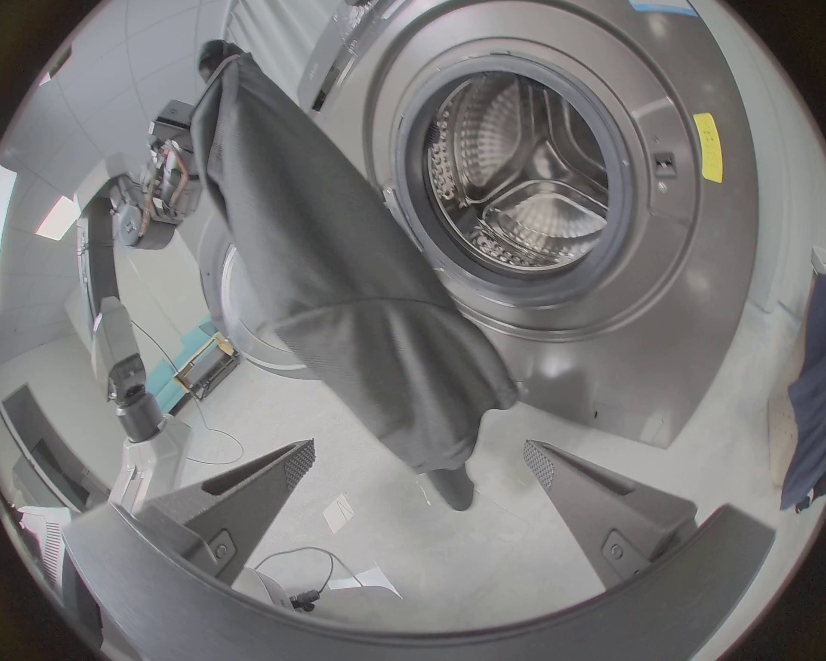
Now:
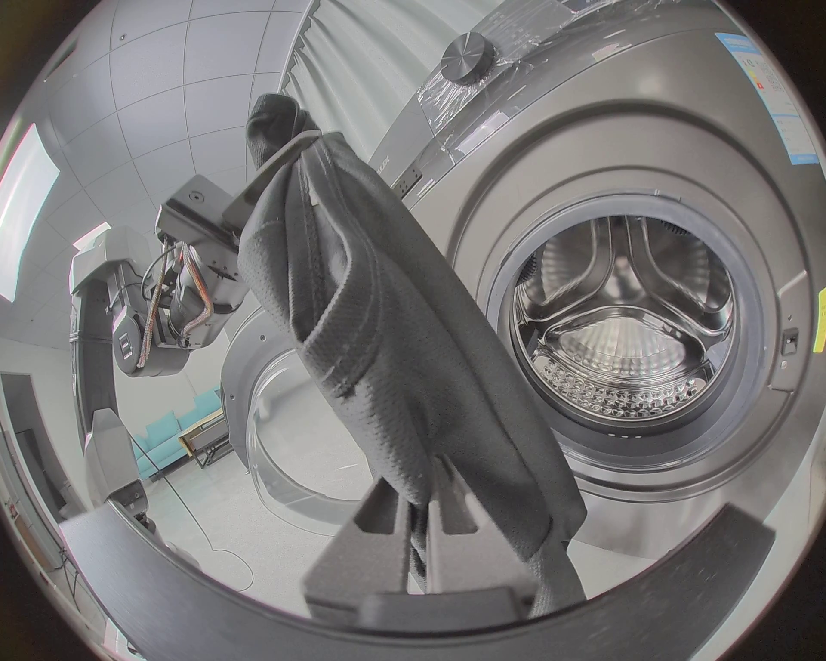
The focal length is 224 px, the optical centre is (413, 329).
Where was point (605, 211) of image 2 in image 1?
[456, 72]
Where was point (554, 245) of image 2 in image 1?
[485, 133]
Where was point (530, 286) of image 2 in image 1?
[468, 168]
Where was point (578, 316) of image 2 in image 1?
[510, 194]
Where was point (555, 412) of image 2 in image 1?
[471, 261]
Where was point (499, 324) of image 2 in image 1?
[409, 179]
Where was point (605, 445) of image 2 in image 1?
[510, 284]
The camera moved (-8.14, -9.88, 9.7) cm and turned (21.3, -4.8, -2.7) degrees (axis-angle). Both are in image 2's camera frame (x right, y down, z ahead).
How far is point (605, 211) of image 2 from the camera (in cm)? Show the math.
In image 1: (456, 72)
Lens distortion: too large to triangulate
Depth by eye ≈ 13.1 cm
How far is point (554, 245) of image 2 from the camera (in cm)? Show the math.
In image 1: (485, 133)
Lens distortion: too large to triangulate
Depth by eye ≈ 42.0 cm
